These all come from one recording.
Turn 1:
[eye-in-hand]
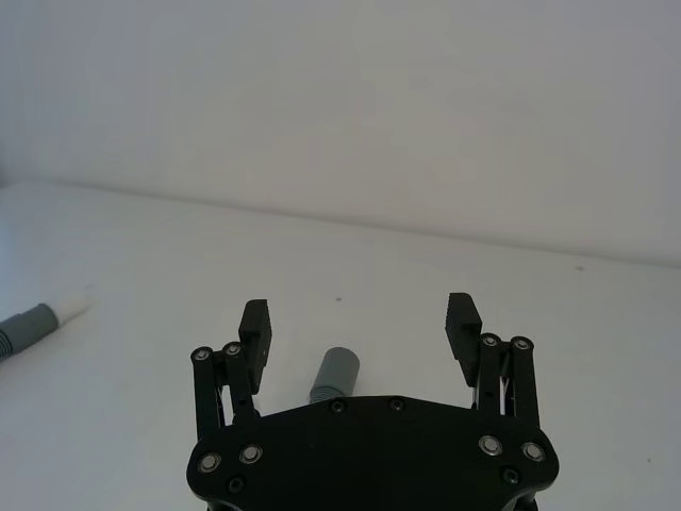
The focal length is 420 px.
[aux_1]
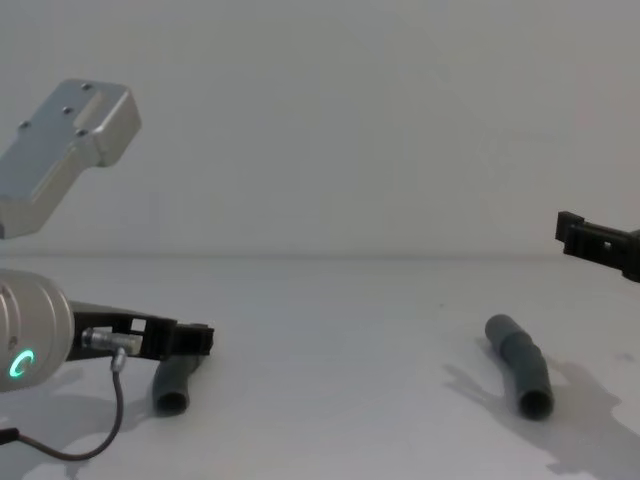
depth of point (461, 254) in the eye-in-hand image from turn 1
Roughly 43.4 cm
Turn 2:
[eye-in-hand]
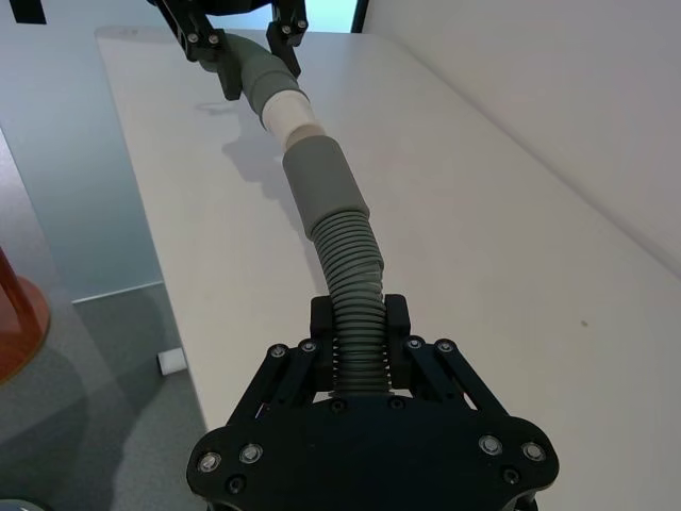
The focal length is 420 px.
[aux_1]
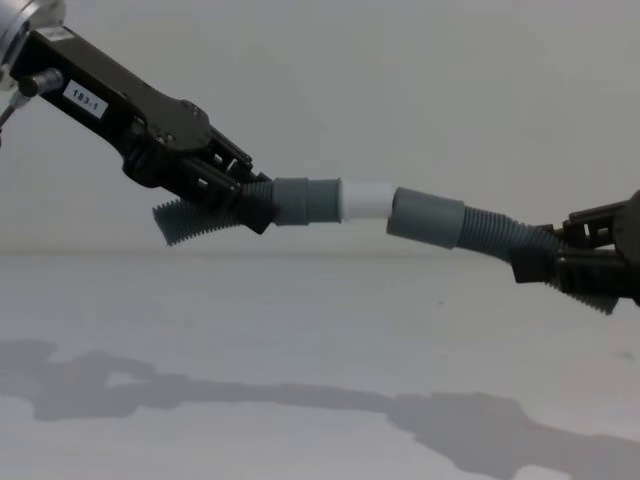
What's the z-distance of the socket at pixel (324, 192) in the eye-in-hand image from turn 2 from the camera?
Roughly 19.1 cm
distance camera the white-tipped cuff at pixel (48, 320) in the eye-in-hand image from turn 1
Roughly 34.6 cm
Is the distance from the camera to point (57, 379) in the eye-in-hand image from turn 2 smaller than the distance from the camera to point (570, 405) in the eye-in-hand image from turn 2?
No
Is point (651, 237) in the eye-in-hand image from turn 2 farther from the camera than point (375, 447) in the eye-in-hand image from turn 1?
Yes
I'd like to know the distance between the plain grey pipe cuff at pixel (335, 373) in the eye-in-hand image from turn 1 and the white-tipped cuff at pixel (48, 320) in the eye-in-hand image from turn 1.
Roughly 25.0 cm
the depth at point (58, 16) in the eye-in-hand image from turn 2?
Roughly 71.4 cm
